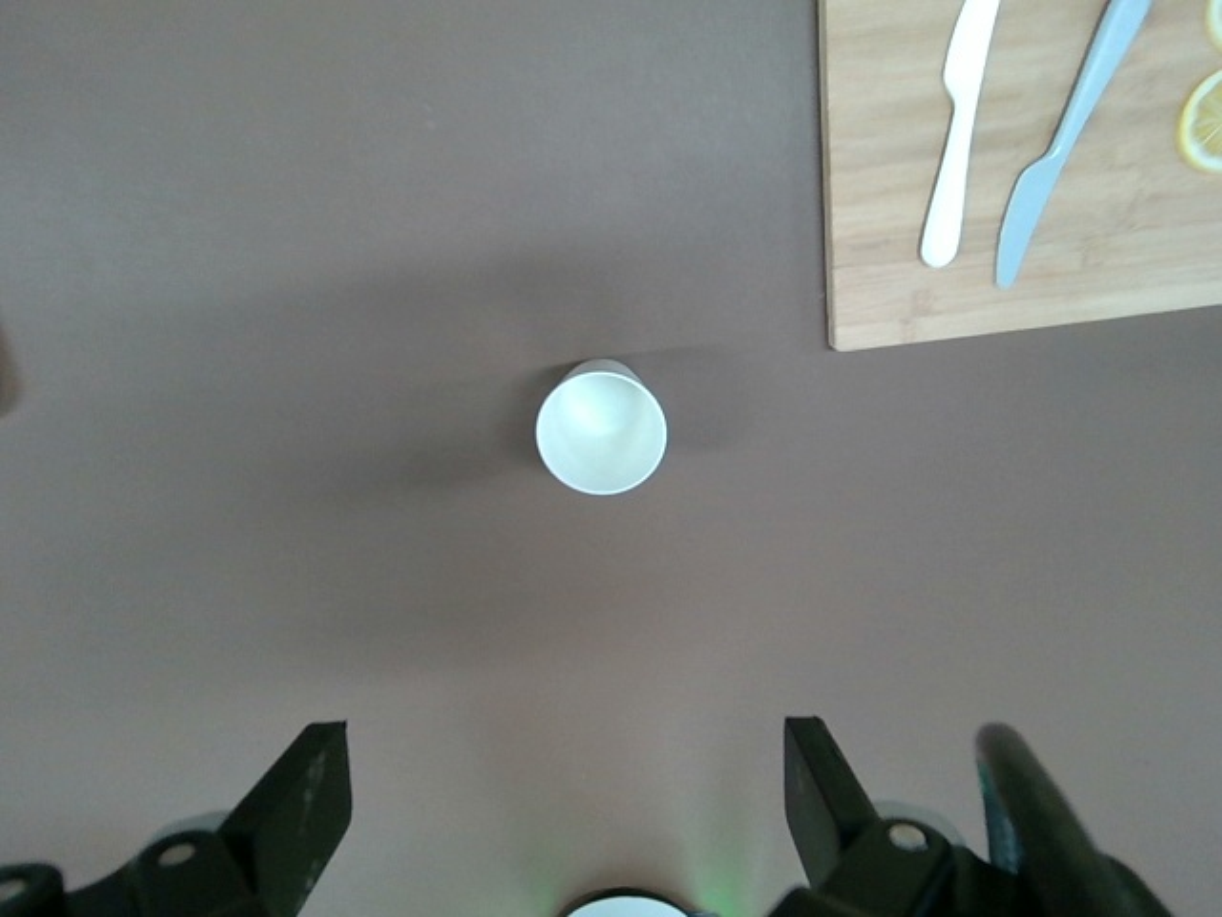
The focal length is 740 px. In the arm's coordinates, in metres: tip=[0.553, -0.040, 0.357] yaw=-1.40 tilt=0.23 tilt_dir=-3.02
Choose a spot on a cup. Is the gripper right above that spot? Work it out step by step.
Cup: at (600, 428)
Where the gripper would land: (599, 372)
Offset right in the image: about 0.000 m
Offset up in the image: about -0.039 m
Image right, in the arm's axes = (cos(yaw), sin(yaw)) = (cos(-1.40), sin(-1.40)) = (0.170, -0.985)
Image up, in the arm's axes = (-sin(yaw), cos(yaw)) = (0.985, 0.170)
Move = offset right * image right + offset up * image up = 0.000 * (0.170, -0.985) + (-0.039) * (0.985, 0.170) = (-0.038, -0.007) m
Target = tip + move = (0.553, -0.040) + (-0.038, -0.007) = (0.515, -0.047) m
Length of the move = sqrt((-0.038)^2 + (-0.007)^2) = 0.039 m
Lined up (within 0.02 m)? 0.039 >= 0.02, so no
